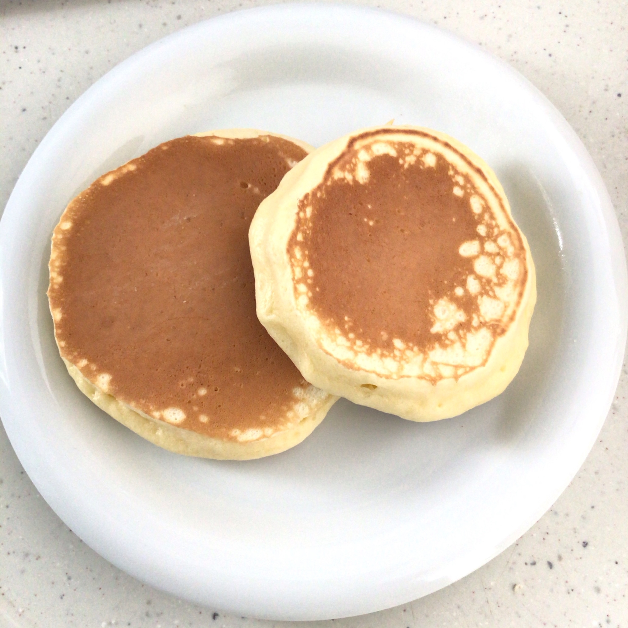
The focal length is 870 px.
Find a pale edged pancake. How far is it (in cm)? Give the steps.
Position in the image: (181, 300)
Edges: (153, 149), (208, 456)
Size in the image = sqrt((208 - 153)**2 + (456 - 149)**2) = 312 px
Real size ~ 10.8 cm
Distance from the camera = focal length * real size / size in the image = 870 * 10.8 / 312 = 30.1 cm
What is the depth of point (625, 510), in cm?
33.8
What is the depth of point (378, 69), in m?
0.339
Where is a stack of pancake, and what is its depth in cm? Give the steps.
Position in the image: (316, 295)
Edges: (52, 307), (530, 265)
Size in the image = sqrt((530 - 52)**2 + (307 - 265)**2) = 480 px
Real size ~ 16.6 cm
Distance from the camera = focal length * real size / size in the image = 870 * 16.6 / 480 = 30.1 cm
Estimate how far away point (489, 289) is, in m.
0.303
